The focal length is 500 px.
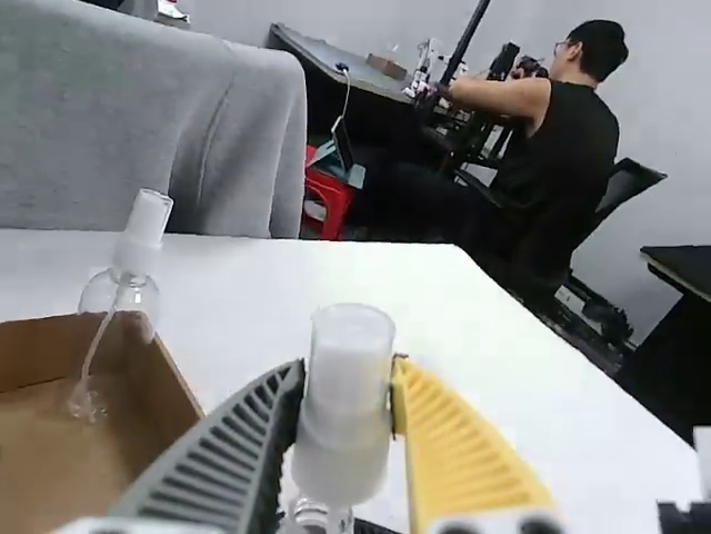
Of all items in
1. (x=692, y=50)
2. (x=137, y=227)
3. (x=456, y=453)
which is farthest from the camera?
(x=692, y=50)

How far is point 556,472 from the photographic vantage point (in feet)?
1.320

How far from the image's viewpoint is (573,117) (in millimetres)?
1385

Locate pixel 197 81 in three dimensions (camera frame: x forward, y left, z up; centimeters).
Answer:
(47.0, 14.9, 17.5)

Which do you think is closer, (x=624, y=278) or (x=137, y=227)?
(x=137, y=227)

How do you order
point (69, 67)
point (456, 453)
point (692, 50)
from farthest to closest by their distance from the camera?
point (692, 50) → point (69, 67) → point (456, 453)

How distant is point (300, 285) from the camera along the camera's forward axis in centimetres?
52.5

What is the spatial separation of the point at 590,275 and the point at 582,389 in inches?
83.46

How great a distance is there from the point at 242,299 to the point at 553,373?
327 mm

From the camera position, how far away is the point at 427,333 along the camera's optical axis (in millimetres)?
516

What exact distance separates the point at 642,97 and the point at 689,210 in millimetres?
571

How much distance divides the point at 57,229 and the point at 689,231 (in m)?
2.342

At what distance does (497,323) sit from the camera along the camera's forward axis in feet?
1.892

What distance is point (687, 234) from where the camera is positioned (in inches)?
83.39

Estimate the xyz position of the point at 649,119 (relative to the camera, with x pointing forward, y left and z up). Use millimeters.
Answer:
(2259, -1311, 673)

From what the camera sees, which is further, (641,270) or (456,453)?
(641,270)

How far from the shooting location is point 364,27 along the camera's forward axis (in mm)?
2288

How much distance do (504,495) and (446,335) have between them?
1.466 ft

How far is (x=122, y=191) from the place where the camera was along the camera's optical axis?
1.668 ft

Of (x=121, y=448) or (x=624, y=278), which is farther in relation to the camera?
(x=624, y=278)

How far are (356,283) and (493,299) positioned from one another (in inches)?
7.26

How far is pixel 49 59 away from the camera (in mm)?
413

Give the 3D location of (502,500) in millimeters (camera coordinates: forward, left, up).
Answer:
(83, -24, -38)
